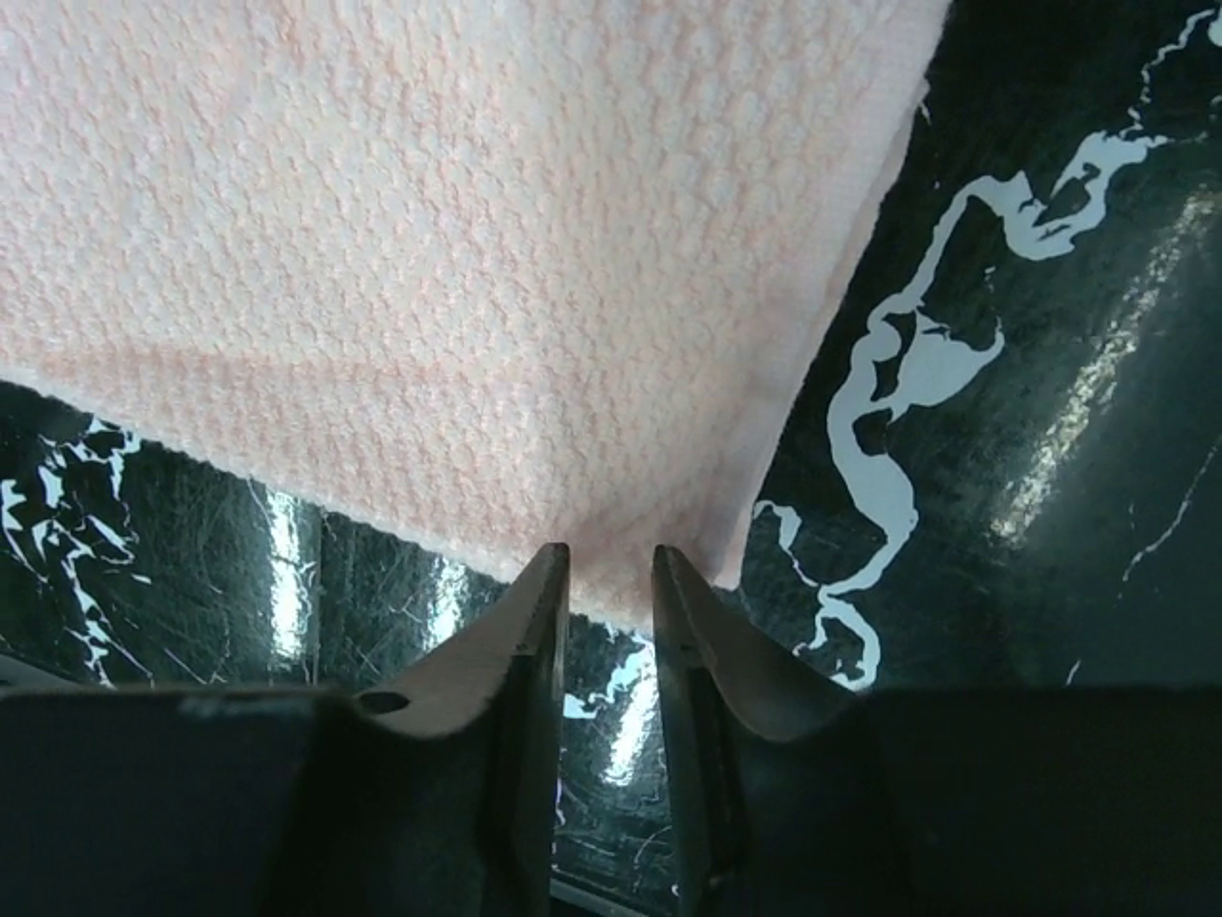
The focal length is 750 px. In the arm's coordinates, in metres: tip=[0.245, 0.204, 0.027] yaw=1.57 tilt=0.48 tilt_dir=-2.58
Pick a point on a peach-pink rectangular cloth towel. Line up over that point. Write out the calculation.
Peach-pink rectangular cloth towel: at (482, 276)
Where the gripper would land: (620, 541)
Offset right in the picture: about -0.025 m
Offset up in the picture: about 0.055 m
Picture right, in the arm's axes = (cos(yaw), sin(yaw)) = (cos(1.57), sin(1.57)) = (0.001, 1.000)
Picture up, in the arm's axes = (-sin(yaw), cos(yaw)) = (-1.000, 0.001)
Move = offset right * picture right + offset up * picture up = -0.025 * (0.001, 1.000) + 0.055 * (-1.000, 0.001) = (-0.055, -0.025) m
Goal = tip + move = (0.245, 0.204) + (-0.055, -0.025) = (0.190, 0.179) m
Length of the move = sqrt((-0.055)^2 + (-0.025)^2) = 0.060 m
Lined up to begin with (within 0.02 m)? 0.060 >= 0.02, so no
